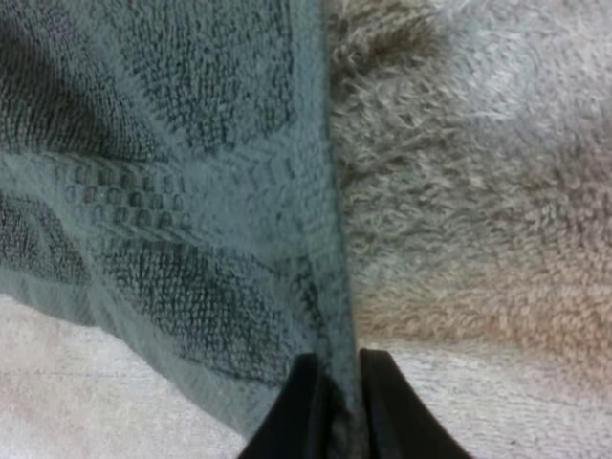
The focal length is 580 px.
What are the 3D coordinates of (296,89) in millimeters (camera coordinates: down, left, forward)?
(-31, 3, 121)

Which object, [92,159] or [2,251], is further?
[2,251]

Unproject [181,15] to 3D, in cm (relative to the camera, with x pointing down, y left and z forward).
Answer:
(-5.0, 3.0, 13.2)

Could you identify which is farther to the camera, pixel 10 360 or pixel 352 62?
pixel 10 360

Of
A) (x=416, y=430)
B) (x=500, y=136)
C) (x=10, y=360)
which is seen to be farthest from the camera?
(x=10, y=360)

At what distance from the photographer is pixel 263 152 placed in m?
0.13

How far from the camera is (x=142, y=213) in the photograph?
15.4 cm

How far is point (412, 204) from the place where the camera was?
13.7cm

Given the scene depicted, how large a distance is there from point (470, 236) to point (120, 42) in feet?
0.31

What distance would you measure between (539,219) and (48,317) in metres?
0.17

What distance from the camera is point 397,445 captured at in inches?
2.53

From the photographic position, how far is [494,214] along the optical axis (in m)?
0.13

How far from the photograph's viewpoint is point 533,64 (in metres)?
0.11

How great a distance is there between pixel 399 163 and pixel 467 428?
71 millimetres

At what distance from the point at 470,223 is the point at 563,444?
5.7cm

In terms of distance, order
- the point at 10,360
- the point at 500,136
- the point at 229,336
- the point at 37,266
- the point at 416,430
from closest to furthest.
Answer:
the point at 416,430
the point at 500,136
the point at 229,336
the point at 37,266
the point at 10,360

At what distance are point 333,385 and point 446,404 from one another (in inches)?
2.87

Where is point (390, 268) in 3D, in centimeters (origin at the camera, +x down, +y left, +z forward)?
(0.7, -2.0, 14.6)

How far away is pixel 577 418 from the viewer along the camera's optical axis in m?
0.13

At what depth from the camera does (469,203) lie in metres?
0.13

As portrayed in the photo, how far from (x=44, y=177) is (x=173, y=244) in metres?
0.05

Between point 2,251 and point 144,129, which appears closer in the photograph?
point 144,129

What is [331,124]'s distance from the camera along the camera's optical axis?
0.13 metres
